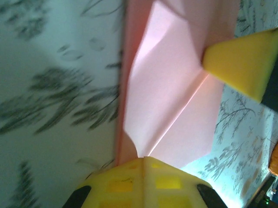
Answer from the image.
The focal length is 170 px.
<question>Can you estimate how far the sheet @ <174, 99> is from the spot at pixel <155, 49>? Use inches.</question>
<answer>Going straight from the spot at pixel <155, 49> to the sheet @ <174, 99> covers 1.3 inches.</answer>
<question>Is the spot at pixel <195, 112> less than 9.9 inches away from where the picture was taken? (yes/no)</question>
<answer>Yes</answer>
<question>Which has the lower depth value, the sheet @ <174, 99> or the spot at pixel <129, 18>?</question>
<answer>Between the sheet @ <174, 99> and the spot at pixel <129, 18>, the lens is nearest to the spot at pixel <129, 18>.</answer>
